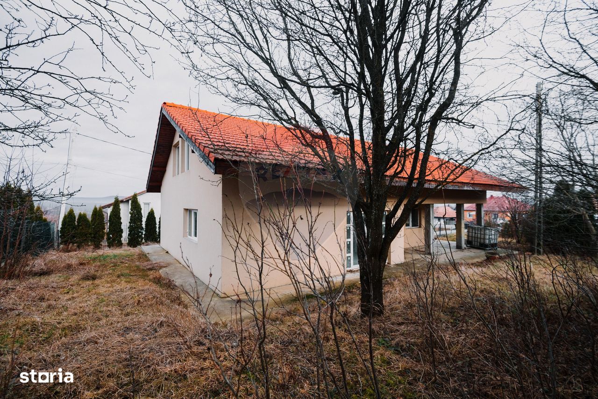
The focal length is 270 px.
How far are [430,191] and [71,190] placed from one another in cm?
510

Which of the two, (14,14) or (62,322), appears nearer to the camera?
(14,14)

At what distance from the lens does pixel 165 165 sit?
1156 cm

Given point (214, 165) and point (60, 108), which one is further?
point (214, 165)

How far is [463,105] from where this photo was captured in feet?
12.7

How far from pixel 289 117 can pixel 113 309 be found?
15.1 feet

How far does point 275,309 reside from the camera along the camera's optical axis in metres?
5.21

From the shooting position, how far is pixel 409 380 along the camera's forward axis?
2.75 m

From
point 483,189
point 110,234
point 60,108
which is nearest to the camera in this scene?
point 60,108

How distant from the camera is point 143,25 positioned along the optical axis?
243cm

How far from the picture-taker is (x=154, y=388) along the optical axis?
8.82ft

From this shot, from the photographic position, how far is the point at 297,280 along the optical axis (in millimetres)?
1640

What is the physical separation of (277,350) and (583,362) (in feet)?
9.99

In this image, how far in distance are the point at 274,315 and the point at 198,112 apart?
22.5 feet

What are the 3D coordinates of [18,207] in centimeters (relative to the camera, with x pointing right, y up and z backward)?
(-628, -19, -605)

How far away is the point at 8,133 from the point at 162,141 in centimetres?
755

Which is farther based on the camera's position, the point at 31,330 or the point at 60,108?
the point at 31,330

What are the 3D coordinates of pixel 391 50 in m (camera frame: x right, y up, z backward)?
(1.33, 2.13, -3.87)

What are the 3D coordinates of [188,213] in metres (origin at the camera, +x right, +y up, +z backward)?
(-3.75, -0.48, -9.17)

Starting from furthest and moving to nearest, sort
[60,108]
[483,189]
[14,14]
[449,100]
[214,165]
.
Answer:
[483,189] → [214,165] → [449,100] → [60,108] → [14,14]

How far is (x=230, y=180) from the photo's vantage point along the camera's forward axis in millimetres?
6141

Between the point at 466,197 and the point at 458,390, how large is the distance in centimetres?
1216

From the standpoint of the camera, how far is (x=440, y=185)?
3.96 metres
